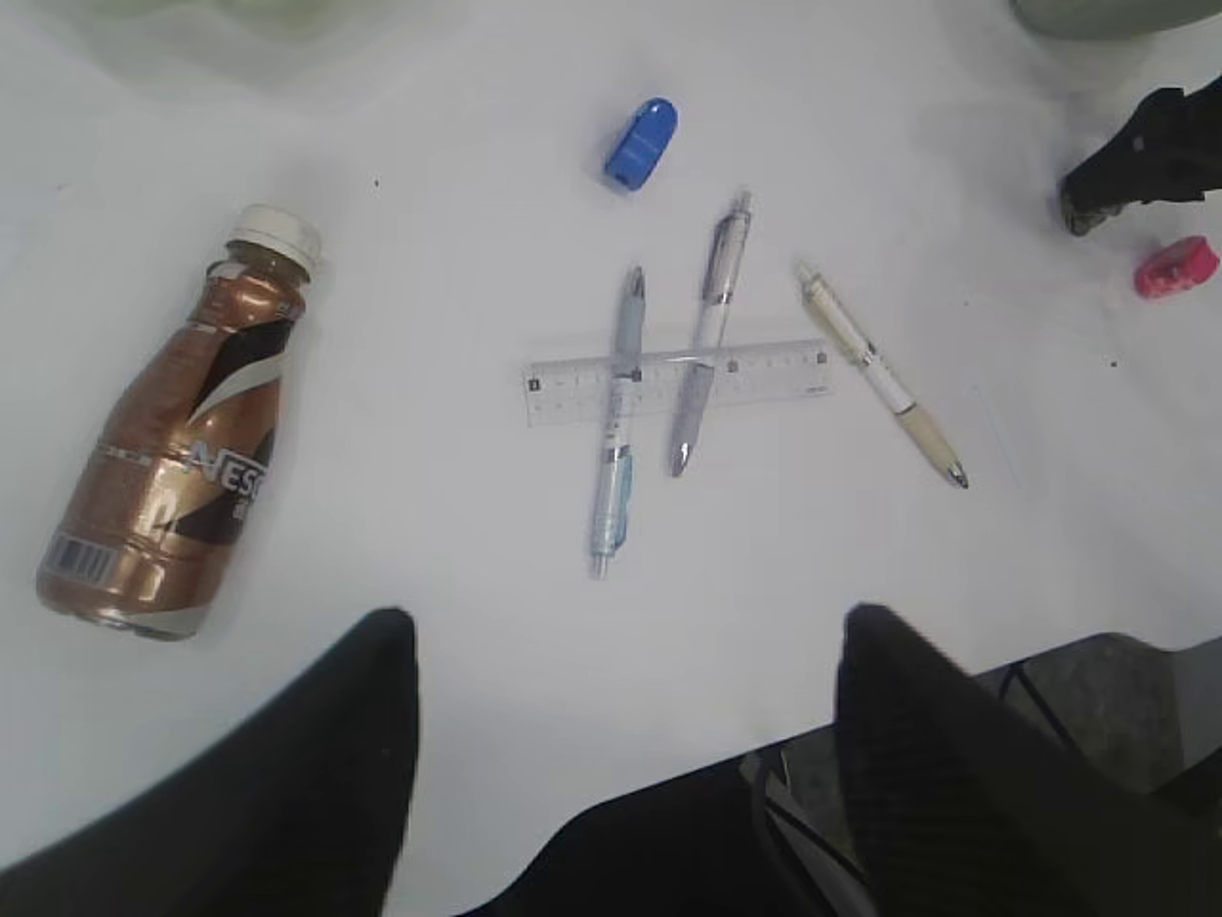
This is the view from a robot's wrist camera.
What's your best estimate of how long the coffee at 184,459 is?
Best guess, 0.163 meters.
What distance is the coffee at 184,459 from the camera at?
Its depth is about 0.329 meters.
